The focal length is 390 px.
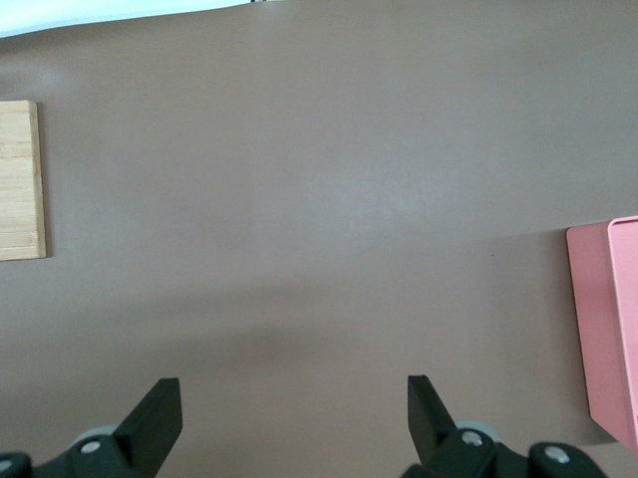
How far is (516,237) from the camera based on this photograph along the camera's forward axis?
1.939 feet

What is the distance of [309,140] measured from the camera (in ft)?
1.94

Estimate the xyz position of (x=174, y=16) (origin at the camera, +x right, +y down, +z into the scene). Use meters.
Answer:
(-0.228, -0.349, 0.594)

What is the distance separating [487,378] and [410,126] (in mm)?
407

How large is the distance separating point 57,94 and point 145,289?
13.15 inches

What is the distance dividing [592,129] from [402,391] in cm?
50.0

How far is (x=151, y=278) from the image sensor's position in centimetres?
59.6

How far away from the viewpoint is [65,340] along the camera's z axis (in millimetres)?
596

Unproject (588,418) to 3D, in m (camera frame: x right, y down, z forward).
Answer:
(0.414, 0.276, 0.592)

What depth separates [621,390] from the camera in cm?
50.5

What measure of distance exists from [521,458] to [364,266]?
0.49 m

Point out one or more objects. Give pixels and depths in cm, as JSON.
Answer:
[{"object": "bin", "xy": [604, 319], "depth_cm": 51.9}]

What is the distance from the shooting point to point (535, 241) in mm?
591

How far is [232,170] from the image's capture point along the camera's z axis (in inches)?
23.38

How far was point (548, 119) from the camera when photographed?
0.59 m
